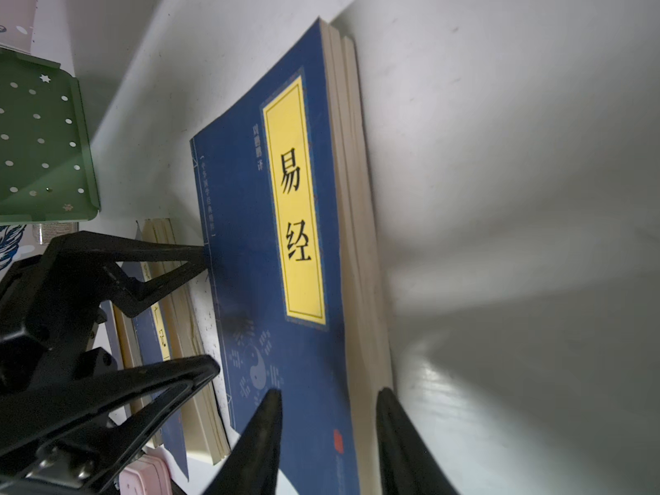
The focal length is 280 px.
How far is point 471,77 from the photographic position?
8.4 centimetres

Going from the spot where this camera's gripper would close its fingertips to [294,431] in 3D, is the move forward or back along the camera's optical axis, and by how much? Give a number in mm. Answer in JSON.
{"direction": "forward", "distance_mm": 34}

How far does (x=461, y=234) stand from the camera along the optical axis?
3.66 inches

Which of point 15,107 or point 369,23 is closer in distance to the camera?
point 369,23

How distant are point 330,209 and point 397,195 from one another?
27mm

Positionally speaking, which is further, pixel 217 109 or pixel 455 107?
pixel 217 109

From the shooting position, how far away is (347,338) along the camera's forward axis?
99mm

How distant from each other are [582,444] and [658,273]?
50 millimetres

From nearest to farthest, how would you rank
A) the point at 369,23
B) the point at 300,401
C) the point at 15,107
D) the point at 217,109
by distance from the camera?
the point at 369,23 → the point at 300,401 → the point at 217,109 → the point at 15,107

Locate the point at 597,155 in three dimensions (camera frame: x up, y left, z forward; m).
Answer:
(0.022, -0.069, 0.071)

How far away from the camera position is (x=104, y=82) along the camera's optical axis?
312 mm

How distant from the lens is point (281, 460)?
140 mm

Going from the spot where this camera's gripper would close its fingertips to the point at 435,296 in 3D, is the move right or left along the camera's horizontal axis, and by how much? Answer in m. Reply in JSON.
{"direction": "right", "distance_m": 0.040}

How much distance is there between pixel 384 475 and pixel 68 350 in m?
0.18

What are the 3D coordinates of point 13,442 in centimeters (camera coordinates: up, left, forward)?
(-6.3, 11.0, 9.7)

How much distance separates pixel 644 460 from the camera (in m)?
0.07

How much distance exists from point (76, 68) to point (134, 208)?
253 millimetres

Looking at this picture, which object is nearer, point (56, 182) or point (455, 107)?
point (455, 107)

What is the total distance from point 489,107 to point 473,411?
0.10 meters

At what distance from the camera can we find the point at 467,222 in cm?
9.1

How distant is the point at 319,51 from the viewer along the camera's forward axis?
0.313 ft

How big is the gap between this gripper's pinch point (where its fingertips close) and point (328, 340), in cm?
1.9

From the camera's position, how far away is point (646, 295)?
7.0 centimetres

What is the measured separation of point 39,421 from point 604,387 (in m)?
0.19

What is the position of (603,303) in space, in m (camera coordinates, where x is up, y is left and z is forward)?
(-0.014, -0.073, 0.075)

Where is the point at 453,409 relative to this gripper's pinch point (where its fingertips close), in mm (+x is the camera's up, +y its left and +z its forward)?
(-7, -47, 8)

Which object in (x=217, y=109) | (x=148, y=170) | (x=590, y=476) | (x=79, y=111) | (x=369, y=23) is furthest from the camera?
(x=79, y=111)
